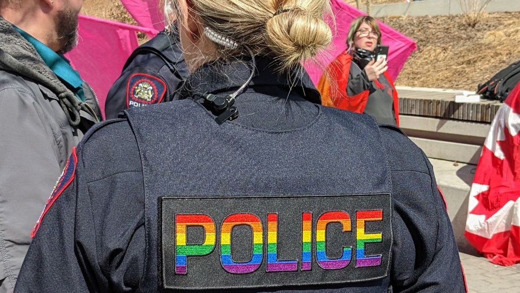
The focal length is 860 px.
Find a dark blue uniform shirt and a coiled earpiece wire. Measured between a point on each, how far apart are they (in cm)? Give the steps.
Dark blue uniform shirt: pixel (237, 182), depth ~ 101.1 cm
Coiled earpiece wire: pixel (230, 98), depth ~ 104.1 cm
Difference in the image plane ~ 10.0 cm
Depth difference = 104.1 - 101.1 = 3.0 cm
Straight-line distance = sqrt(difference in the image plane**2 + depth difference**2) = sqrt(10.0**2 + 3.0**2) = 10.4 cm
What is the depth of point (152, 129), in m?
1.01
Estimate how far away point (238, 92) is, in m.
1.06
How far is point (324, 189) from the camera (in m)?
1.04
